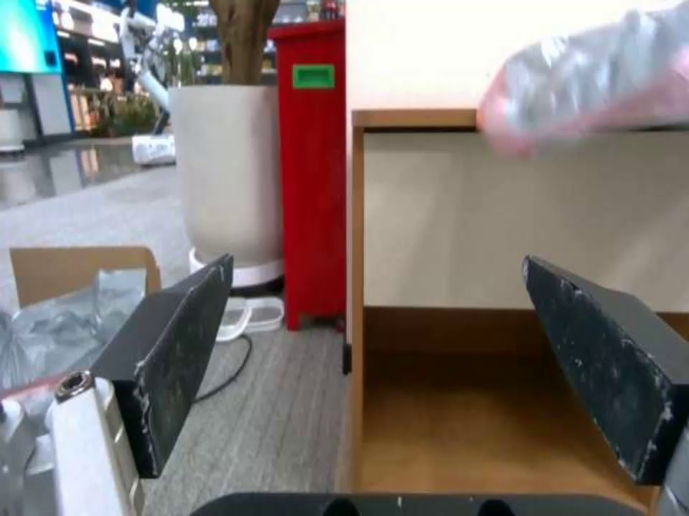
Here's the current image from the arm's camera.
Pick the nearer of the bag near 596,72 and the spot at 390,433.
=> The bag near 596,72
